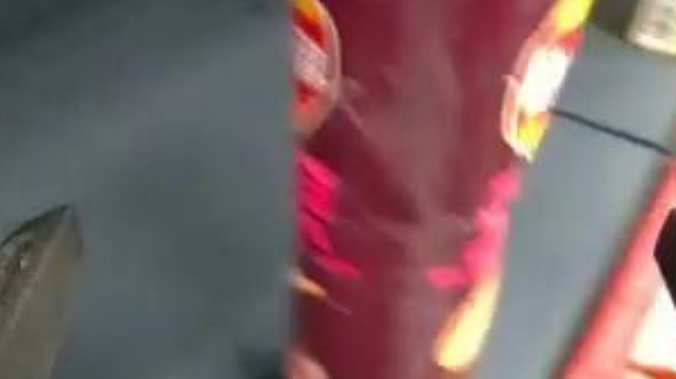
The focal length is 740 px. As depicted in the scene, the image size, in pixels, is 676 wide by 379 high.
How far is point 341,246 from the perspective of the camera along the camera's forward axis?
174 mm

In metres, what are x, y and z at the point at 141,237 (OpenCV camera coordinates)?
(-0.088, 0.021, 0.328)

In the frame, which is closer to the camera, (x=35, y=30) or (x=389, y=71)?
(x=389, y=71)

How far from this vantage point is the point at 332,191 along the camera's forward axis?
0.166 metres

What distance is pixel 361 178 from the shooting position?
0.159 m

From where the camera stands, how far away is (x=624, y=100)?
1.528ft

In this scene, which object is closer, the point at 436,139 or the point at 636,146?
the point at 436,139

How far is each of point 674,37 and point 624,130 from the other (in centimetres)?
10.0

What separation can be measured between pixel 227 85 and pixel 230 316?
177 millimetres

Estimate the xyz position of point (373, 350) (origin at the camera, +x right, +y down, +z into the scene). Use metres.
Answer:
(0.009, 0.043, 0.196)

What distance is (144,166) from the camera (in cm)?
36.9

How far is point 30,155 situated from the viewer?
365 millimetres

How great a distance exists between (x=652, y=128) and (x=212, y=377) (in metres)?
0.308

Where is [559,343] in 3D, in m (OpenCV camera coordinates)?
(0.095, 0.066, 0.316)

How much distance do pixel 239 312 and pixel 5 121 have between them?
0.553 ft

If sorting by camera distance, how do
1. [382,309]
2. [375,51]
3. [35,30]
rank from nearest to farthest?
[375,51], [382,309], [35,30]

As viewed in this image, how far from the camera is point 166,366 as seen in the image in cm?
27.6

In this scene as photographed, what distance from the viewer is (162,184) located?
14.13 inches

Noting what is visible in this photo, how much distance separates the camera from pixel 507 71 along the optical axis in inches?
5.55

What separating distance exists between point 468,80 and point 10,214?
0.258 meters

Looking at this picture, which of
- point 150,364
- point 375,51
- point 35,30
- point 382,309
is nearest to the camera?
point 375,51

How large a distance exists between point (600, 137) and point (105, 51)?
0.939ft
